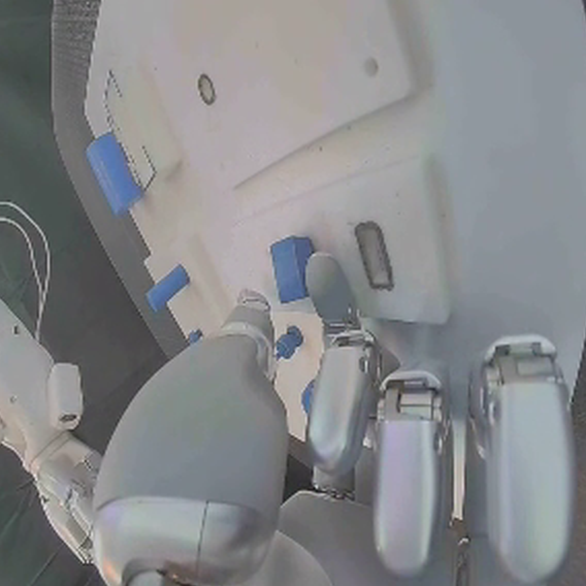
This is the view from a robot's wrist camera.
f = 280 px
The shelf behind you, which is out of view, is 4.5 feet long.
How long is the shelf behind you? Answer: 4.5 feet
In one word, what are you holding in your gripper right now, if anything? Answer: Nothing
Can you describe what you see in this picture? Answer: A silvery robotic hand is reaching over a pale board with slots and several blue pieces on it, with part of another white robotic arm or hand visible at the left.
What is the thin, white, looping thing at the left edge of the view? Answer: It looks like a white cable.
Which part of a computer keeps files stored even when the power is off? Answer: The storage drive, such as an SSD
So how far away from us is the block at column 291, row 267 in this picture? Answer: 122 mm
